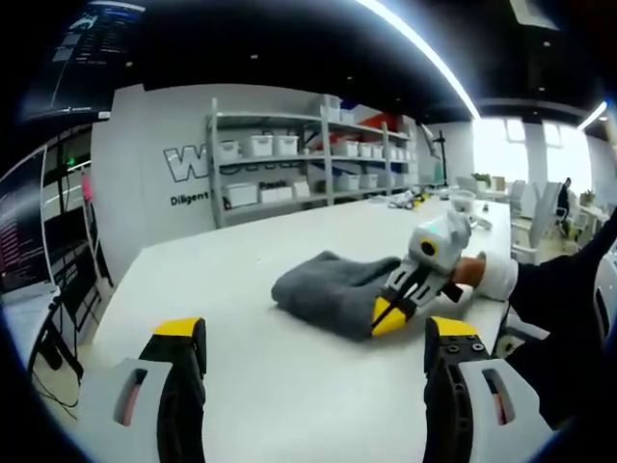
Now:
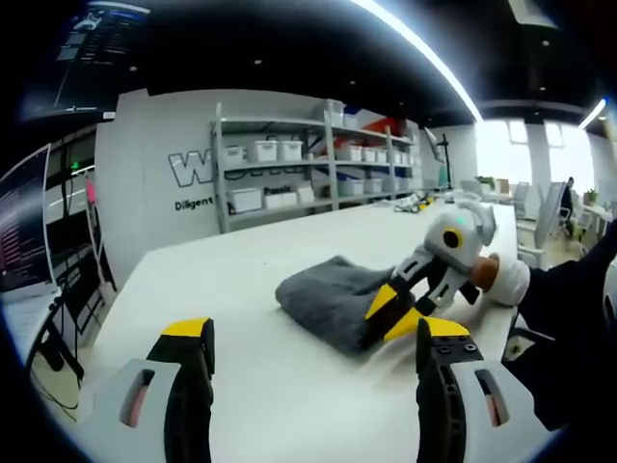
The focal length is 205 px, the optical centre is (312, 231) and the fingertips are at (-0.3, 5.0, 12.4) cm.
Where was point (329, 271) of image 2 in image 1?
[321, 266]
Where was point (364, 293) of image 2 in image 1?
[360, 285]
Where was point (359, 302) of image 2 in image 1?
[356, 294]
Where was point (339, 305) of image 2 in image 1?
[336, 297]
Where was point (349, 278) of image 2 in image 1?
[342, 271]
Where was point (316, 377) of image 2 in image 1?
[314, 368]
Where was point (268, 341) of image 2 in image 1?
[265, 336]
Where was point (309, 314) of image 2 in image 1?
[306, 308]
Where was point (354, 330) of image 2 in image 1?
[350, 321]
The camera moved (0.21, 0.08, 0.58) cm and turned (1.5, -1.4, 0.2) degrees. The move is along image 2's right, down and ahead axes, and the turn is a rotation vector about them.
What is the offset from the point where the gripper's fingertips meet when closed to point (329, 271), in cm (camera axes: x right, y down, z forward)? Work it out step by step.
In image 1: (321, 266)
Lens distortion: small
Without the rotation = (321, 266) rotated by (-1.5, 1.4, -0.2) degrees = (326, 272)
Shift in x = 326 - 329 = -3 px, too small to triangulate
Depth ~ 37.5 cm
Right of the camera = (x - centre x) * depth / focal length = (329 - 312) * 37.5 / 205 = 3.1 cm
Down from the camera = (y - centre y) * depth / focal length = (271 - 231) * 37.5 / 205 = 7.3 cm
From the fingertips = (right, down, depth) - fingertips = (3.1, 7.3, 37.5) - (-0.3, 5.0, 12.4) = (3.4, 2.3, 25.1) cm
Would the fingertips close on that exact spot? no
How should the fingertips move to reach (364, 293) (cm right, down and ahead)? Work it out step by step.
In image 1: (360, 285)
Lens distortion: small
Without the rotation = (360, 285) rotated by (-1.5, 1.4, -0.2) degrees = (366, 291)
Shift in x = 366 - 364 = 2 px, too small to triangulate
Depth ~ 30.0 cm
Right of the camera ~ 8.1 cm
Down from the camera ~ 9.6 cm
From the fingertips = (right, down, depth) - fingertips = (8.1, 9.6, 30.0) - (-0.3, 5.0, 12.4) = (8.4, 4.6, 17.6) cm
Would the fingertips close on that exact spot? no
